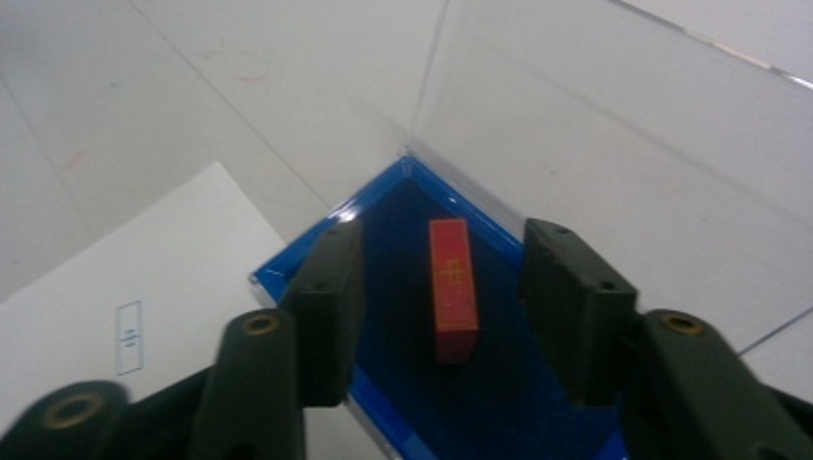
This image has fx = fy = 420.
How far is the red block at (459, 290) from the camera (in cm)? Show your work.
True span ≈ 1.1 cm
Edge pixels: (433, 292), (475, 289)
Span in the image = √((475 - 433)² + (292 - 289)²) = 42 px
Distance from the camera = focal length × true span / span in the image = 420 × 1.1 / 42 = 11.0 cm
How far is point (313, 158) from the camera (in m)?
0.208
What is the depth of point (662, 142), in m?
0.196
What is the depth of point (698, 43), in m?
0.227
